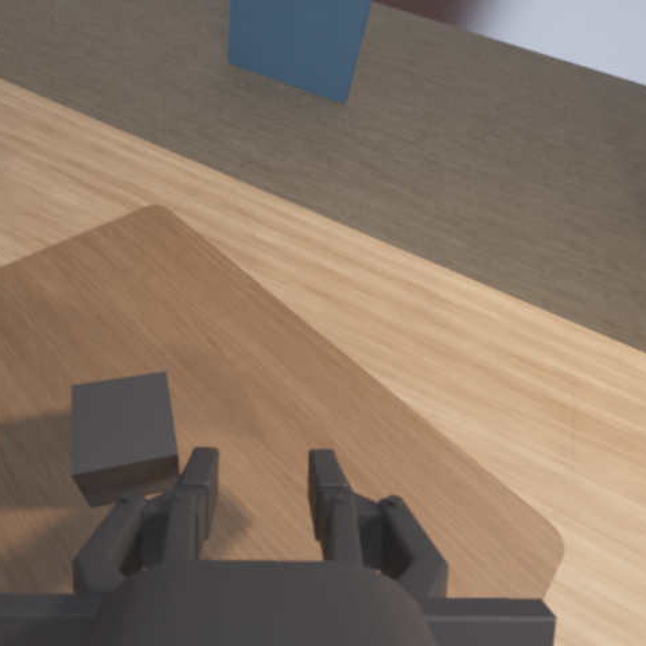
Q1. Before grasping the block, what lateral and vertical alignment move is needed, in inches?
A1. left 2.1 inches, then up 0.5 inches

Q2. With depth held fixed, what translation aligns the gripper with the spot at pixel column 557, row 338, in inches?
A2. right 7.4 inches, then up 1.3 inches

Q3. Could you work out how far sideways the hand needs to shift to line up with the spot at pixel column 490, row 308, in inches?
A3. right 5.9 inches

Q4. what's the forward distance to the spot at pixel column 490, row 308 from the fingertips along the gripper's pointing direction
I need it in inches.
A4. 5.2 inches

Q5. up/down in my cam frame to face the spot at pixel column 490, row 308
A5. up

